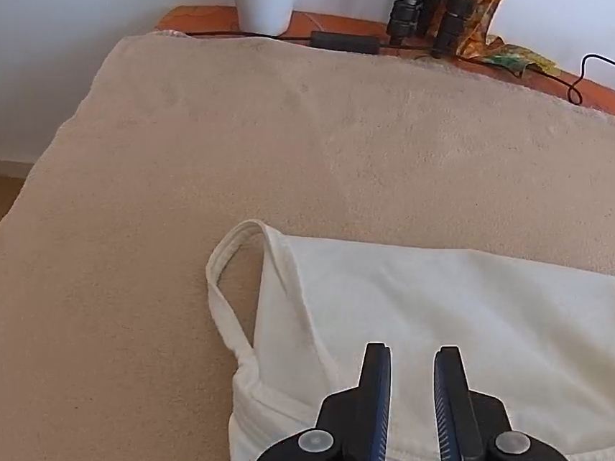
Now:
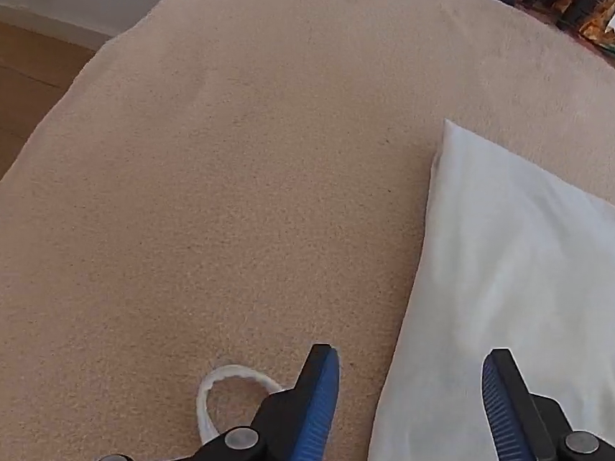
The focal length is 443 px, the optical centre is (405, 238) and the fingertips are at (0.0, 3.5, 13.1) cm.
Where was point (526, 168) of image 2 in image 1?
[361, 250]
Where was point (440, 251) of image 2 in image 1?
[273, 363]
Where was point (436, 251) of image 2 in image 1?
[270, 364]
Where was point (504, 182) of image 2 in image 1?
[331, 274]
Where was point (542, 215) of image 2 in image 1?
[382, 295]
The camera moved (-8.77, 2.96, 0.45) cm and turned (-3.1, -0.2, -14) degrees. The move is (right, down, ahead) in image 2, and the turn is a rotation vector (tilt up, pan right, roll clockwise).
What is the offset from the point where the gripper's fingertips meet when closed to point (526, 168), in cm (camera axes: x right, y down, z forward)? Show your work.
In image 1: (361, 250)
Lens distortion: small
Corrected for the turn = (361, 250) rotated by (3.1, 0.2, 14) degrees = (364, 215)
Disparity in x = 364 − 526 = -162 px
Pixels from centre = 364 − 405 = -41 px
Depth = (focal length × move right − pixels from centre × move ahead) / disparity = (443 × (-8.77) − (-41) × 0.45) / (-162) = (-3885.11 − (-18.45)) / (-162) = -3866.66 / (-162) = 23.9 cm
Right of the camera ≈ 6.8 cm
Down from the camera ≈ -3.9 cm
From the fingertips = (right, down, depth) − fingertips = (6.8, -3.9, 23.9) − (0.0, 3.5, 13.1) = (6.8, -7.4, 10.8) cm
If I closed now, would that point be between the fingertips? no
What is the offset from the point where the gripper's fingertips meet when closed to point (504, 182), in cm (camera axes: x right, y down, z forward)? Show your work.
In image 1: (331, 274)
Lens distortion: small
Corrected for the turn = (331, 274) rotated by (3.1, 0.2, 14) degrees = (329, 231)
Disparity in x = 329 − 504 = -175 px
Pixels from centre = 329 − 405 = -76 px
Depth = (focal length × move right − pixels from centre × move ahead) / disparity = (443 × (-8.77) − (-76) × 0.45) / (-175) = (-3885.11 − (-34.2)) / (-175) = -3850.91 / (-175) = 22.0 cm
Right of the camera ≈ 5.1 cm
Down from the camera ≈ -2.8 cm
From the fingertips = (right, down, depth) − fingertips = (5.1, -2.8, 22.0) − (0.0, 3.5, 13.1) = (5.1, -6.3, 8.9) cm
If I closed now, would that point be between the fingertips? no
